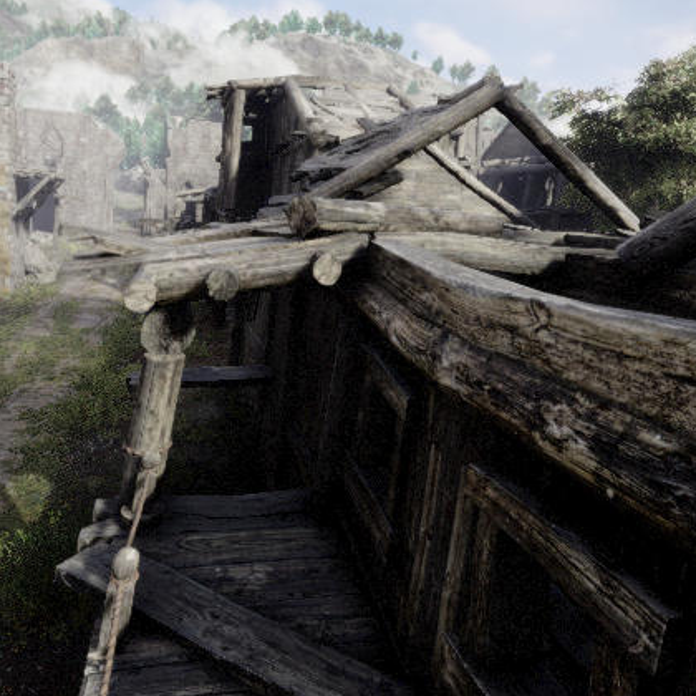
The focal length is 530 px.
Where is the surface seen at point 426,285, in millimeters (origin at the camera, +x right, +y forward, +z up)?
(603, 4195, 512)

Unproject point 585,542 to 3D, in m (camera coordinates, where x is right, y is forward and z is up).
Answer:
(1.03, 2.54, -0.83)

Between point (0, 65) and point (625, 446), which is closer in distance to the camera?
point (625, 446)

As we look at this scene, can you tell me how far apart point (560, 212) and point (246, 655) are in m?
26.6

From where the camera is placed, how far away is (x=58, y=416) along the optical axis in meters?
12.5

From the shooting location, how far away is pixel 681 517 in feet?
6.72

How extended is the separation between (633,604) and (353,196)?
9.22m

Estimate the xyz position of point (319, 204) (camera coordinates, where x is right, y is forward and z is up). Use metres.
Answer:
(-0.32, 5.46, 1.54)

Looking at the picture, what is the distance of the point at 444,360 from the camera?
3.70 m

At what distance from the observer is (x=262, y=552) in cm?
550

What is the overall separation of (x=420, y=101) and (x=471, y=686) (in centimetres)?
2313

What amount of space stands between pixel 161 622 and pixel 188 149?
51007 millimetres

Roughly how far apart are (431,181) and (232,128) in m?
10.2

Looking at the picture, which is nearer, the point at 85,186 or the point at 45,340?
the point at 45,340

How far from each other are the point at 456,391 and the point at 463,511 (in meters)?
0.78

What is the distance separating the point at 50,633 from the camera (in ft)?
22.6

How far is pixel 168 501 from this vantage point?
6.10 m

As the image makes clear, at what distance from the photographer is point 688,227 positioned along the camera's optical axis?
4872mm

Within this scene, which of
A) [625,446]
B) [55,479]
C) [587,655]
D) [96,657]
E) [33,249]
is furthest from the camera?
[33,249]

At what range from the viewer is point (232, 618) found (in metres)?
4.55

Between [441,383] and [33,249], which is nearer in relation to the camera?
[441,383]

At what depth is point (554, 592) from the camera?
216 inches

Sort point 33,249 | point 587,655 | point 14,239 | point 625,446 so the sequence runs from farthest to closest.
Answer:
point 33,249, point 14,239, point 587,655, point 625,446
